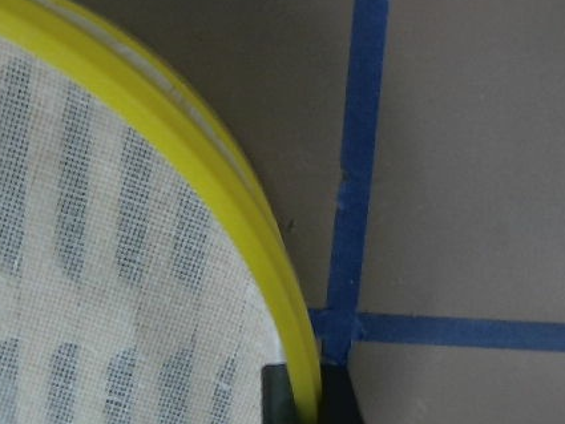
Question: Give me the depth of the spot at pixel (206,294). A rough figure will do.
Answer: Approximately 17 centimetres

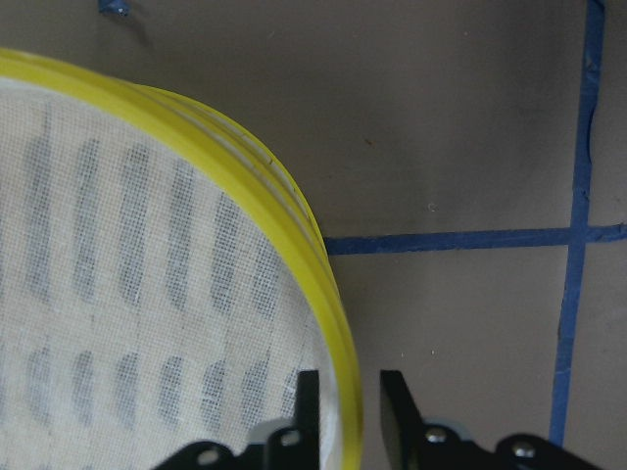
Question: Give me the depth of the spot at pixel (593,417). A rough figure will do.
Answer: Approximately 28 centimetres

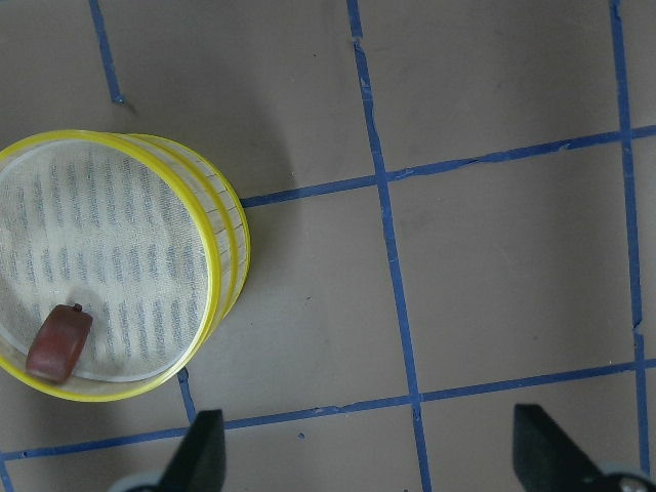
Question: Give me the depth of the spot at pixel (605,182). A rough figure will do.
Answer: Approximately 46 centimetres

